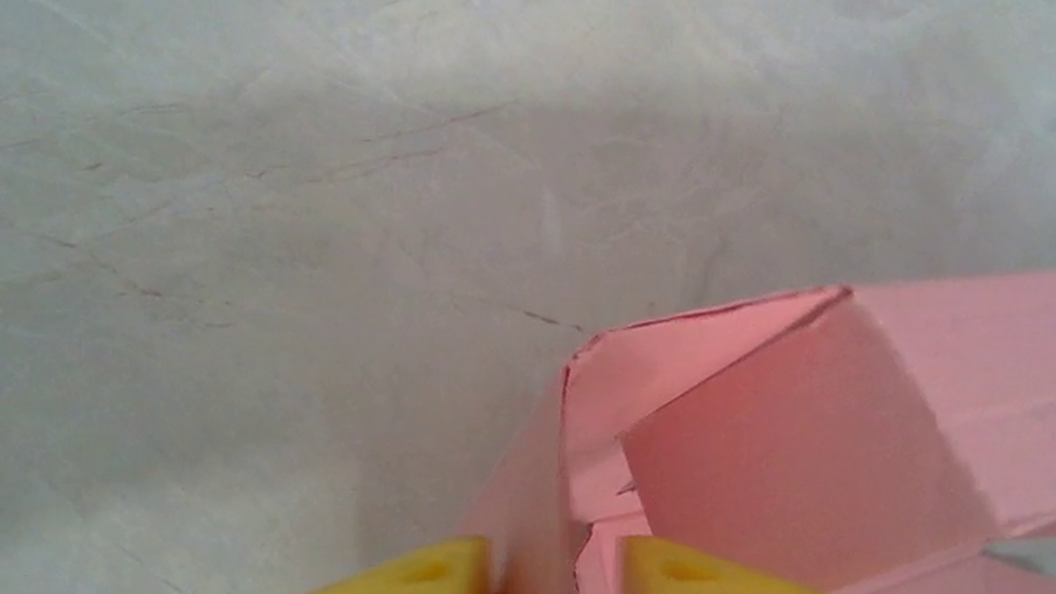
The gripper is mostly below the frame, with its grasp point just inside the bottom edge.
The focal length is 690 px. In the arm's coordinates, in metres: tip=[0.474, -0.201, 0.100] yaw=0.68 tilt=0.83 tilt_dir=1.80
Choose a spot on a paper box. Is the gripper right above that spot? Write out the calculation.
Paper box: at (840, 439)
Spot straight below the gripper: (416, 547)
Offset right in the picture ~ 0.040 m
Offset up in the picture ~ 0.018 m
Picture right, in the arm's axes = (cos(yaw), sin(yaw)) = (cos(0.68), sin(0.68)) = (0.778, 0.629)
Picture up, in the arm's axes = (-sin(yaw), cos(yaw)) = (-0.629, 0.778)
Move = offset right * picture right + offset up * picture up = 0.040 * (0.778, 0.629) + 0.018 * (-0.629, 0.778) = (0.020, 0.039) m
Target = tip + move = (0.474, -0.201) + (0.020, 0.039) = (0.494, -0.162) m
Length of the move = sqrt(0.020**2 + 0.039**2) = 0.044 m
Lined up (within 0.02 m)? 0.044 >= 0.02, so no
